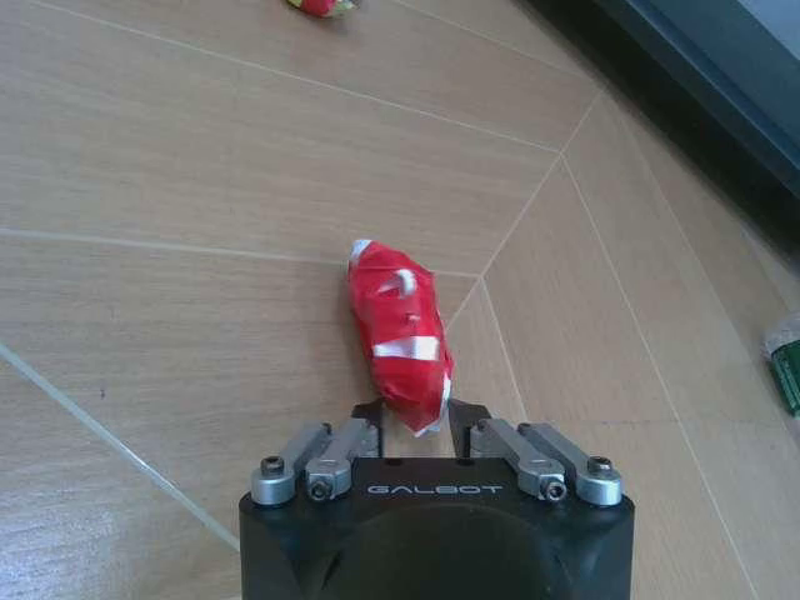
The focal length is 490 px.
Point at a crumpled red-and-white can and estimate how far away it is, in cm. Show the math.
Position in the image: (400, 325)
Edge pixels: (363, 343), (443, 325)
Apparent span = sqrt((443 - 363)^2 + (343 - 325)^2) = 82 px
Actual span: about 3.7 cm
Depth = focal length * actual span / apparent span = 490 * 3.7 / 82 = 22.1 cm
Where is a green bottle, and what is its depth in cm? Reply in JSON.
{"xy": [785, 369], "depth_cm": 40.6}
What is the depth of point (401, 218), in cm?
29.8
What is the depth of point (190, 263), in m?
0.220
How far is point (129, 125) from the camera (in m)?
0.237
